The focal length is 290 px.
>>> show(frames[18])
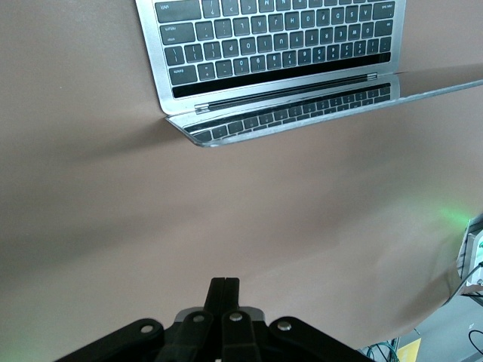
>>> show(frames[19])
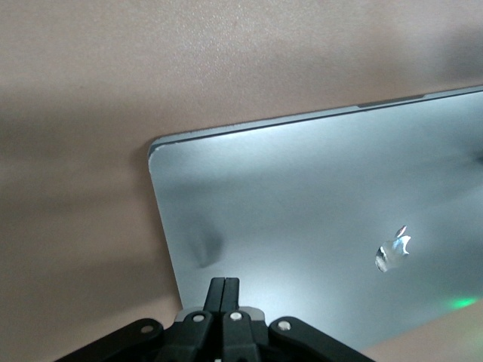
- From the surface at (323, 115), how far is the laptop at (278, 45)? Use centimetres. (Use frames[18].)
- My estimate is 12.6cm.
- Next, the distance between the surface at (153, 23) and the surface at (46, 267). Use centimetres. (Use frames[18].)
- My estimate is 28.3cm.
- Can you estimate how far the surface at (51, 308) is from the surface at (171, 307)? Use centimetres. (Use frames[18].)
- Around 14.7cm, point to point.
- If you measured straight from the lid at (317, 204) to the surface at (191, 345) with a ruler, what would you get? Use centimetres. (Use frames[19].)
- ~12.7cm
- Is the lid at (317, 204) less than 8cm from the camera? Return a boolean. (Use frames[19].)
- False
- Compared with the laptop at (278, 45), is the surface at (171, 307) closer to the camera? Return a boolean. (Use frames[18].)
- False
